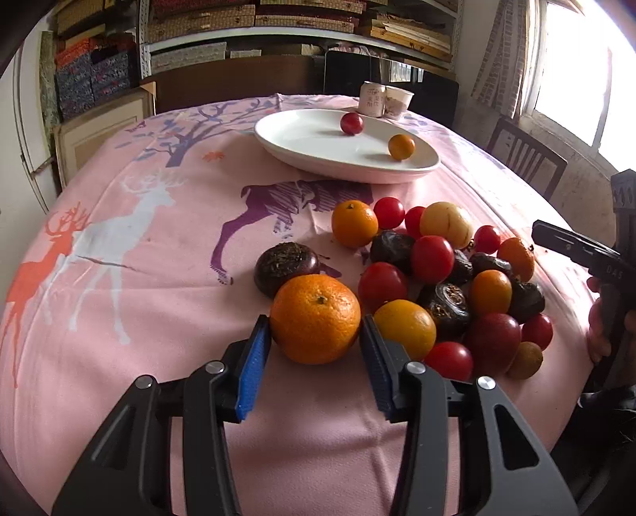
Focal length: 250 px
1. Would the large orange located at (315, 317) make it through a 2 centimetres-wide passage? (yes/no)
no
2. Work out which of the small orange located at (402, 146) and the red fruit is closer to the camera.
The closer one is the small orange.
3. Estimate depth: the large orange located at (315, 317). [centimeters]
The large orange located at (315, 317) sits about 10.4 centimetres away.
